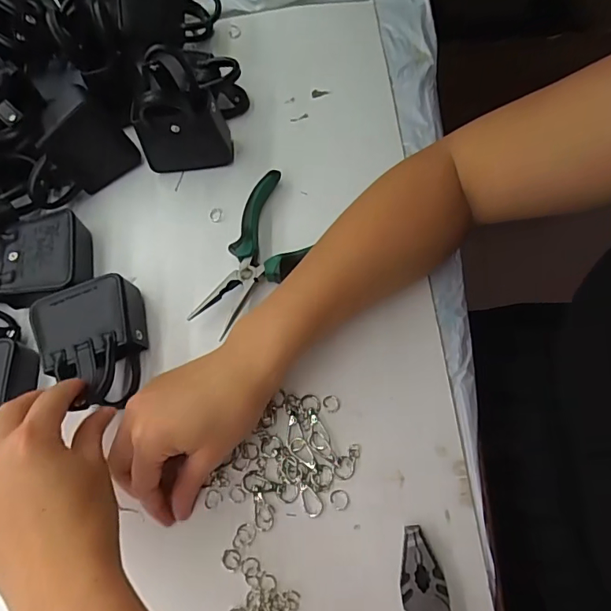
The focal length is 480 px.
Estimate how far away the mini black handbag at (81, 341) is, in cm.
36.8
